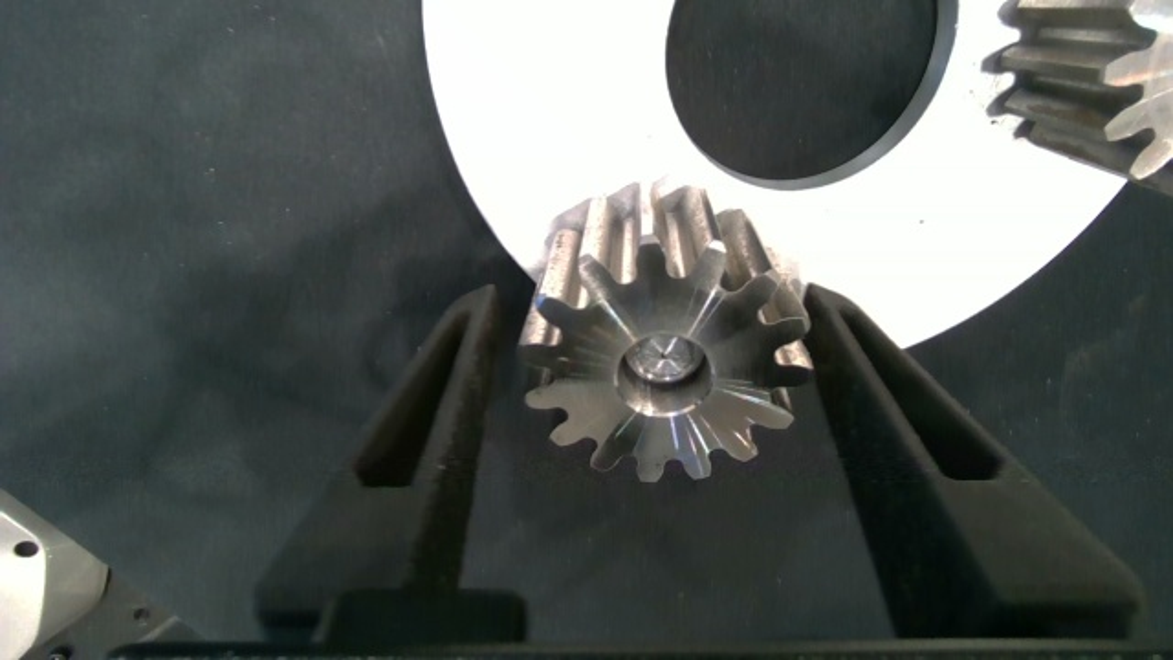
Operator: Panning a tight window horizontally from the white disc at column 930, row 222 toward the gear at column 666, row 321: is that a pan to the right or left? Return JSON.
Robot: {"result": "left"}
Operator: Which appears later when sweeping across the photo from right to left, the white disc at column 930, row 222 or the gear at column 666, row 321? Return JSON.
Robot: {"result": "the gear"}
